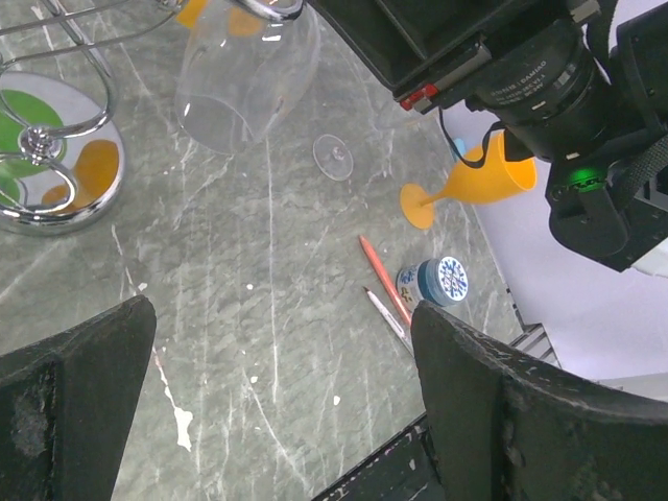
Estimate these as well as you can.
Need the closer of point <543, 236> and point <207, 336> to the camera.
point <207, 336>

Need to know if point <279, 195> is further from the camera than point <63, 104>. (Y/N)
Y

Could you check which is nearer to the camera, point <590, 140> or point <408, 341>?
point <590, 140>

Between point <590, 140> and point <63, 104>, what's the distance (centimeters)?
41.0

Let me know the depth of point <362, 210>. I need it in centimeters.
61.6

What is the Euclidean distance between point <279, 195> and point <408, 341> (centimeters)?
24.9

